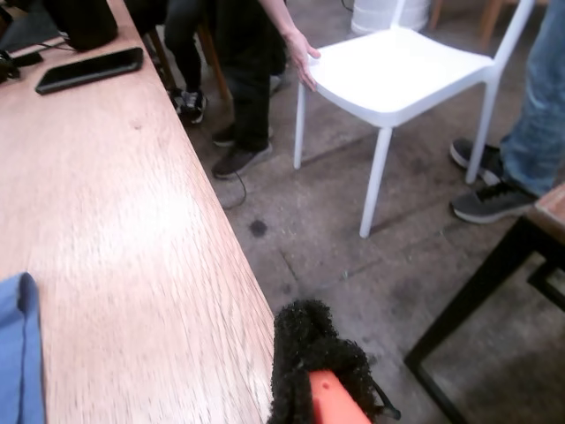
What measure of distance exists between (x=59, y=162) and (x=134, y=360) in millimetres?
215

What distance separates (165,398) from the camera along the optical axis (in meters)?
0.147

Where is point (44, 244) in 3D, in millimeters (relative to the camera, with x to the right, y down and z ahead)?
(-157, 24, 221)

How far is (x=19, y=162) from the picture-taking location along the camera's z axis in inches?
11.57

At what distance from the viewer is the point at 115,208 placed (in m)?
0.237

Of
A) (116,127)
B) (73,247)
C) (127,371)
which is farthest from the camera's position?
(116,127)

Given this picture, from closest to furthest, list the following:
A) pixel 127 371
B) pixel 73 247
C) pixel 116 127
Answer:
pixel 127 371 < pixel 73 247 < pixel 116 127

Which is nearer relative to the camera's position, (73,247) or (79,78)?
(73,247)

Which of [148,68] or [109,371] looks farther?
[148,68]

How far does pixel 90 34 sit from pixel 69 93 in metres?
0.175

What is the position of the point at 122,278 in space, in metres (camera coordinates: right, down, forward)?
(-0.088, 0.044, 0.195)

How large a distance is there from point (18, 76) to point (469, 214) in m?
1.058

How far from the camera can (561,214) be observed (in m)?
0.255

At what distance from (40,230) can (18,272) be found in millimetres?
36

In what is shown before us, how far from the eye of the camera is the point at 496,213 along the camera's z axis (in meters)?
0.841

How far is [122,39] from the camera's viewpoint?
0.510m

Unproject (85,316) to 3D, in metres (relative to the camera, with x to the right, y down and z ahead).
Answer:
(-0.104, 0.063, 0.181)

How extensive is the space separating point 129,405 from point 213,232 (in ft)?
0.350

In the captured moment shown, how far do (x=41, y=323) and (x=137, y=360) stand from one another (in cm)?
7.0

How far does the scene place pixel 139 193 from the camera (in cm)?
24.4

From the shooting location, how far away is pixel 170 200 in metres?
0.235

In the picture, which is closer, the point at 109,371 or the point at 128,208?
the point at 109,371

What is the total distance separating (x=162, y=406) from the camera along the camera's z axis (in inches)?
5.71
